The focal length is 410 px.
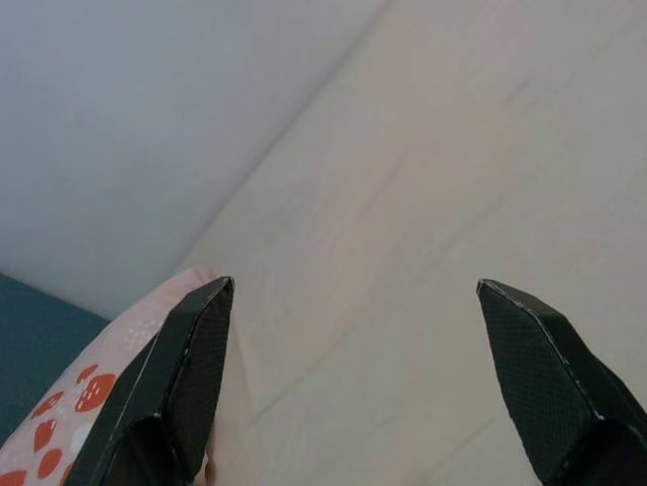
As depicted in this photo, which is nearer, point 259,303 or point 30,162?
point 259,303

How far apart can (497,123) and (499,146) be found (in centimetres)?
3.5

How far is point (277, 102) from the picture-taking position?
2.972 feet

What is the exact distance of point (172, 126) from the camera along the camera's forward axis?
86.5cm

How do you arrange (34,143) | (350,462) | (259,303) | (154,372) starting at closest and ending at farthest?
(154,372)
(350,462)
(259,303)
(34,143)

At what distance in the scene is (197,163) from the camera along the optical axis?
90.3 centimetres

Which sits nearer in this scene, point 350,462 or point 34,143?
point 350,462

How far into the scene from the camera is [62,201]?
0.859m

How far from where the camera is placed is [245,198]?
0.826m

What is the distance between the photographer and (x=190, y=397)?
0.076 meters

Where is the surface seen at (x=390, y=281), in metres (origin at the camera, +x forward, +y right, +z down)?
(0.379, 0.062, 0.040)

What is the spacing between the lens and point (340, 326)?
1.293 ft

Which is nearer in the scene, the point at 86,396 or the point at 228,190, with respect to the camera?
the point at 86,396

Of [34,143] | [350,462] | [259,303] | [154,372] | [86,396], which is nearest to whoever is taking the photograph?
[154,372]

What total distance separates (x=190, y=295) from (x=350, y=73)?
2.578 ft

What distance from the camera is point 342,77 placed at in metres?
0.816

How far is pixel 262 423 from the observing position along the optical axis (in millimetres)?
397

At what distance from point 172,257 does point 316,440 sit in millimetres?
724

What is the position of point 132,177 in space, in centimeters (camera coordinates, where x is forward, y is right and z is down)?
(87.8, -41.2, -13.2)

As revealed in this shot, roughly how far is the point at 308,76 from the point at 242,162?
0.242 metres

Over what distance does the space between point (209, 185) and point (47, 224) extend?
34.7 centimetres

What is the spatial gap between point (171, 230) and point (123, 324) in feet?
1.494

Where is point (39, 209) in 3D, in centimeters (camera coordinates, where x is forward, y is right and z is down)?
(85.2, -59.6, -6.3)
